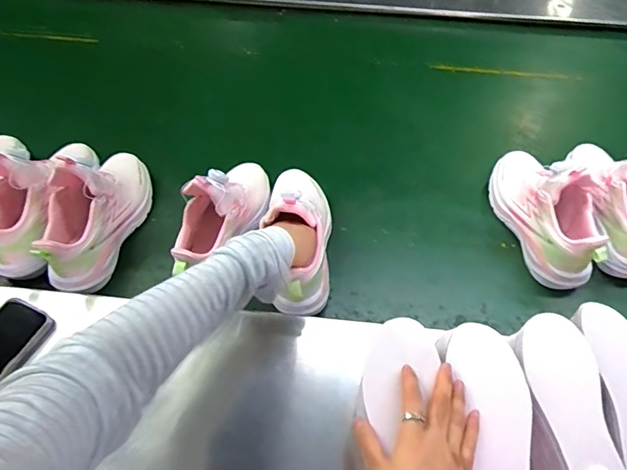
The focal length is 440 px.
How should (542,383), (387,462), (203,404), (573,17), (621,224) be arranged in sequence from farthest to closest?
(573,17)
(621,224)
(203,404)
(542,383)
(387,462)

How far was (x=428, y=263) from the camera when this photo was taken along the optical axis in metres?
0.688

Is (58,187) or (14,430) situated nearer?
(14,430)

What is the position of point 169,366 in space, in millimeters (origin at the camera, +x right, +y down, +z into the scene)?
(-137, 126, 424)

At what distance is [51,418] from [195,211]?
0.369 meters

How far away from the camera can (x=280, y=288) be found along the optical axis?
531 millimetres

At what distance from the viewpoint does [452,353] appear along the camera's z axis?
0.473 m

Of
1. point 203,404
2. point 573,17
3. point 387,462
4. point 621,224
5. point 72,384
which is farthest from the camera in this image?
point 573,17

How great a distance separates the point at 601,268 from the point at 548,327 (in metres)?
0.244

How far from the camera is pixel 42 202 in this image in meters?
0.625

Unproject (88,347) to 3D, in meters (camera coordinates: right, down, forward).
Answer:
(-0.186, 0.093, 0.369)

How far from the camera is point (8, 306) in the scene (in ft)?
1.861

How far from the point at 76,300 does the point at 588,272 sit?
74.4 centimetres

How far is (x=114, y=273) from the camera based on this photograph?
0.660 m

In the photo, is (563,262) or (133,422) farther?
(563,262)

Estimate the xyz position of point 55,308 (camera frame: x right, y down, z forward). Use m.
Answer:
(-0.381, 0.108, 0.656)

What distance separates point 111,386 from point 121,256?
343 millimetres

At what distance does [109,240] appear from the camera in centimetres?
64.1

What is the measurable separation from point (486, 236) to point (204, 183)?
0.443 meters

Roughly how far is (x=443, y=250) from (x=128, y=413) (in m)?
0.499

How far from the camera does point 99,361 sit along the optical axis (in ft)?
1.189

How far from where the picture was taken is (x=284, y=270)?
51.1 cm

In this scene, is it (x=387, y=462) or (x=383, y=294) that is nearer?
(x=387, y=462)
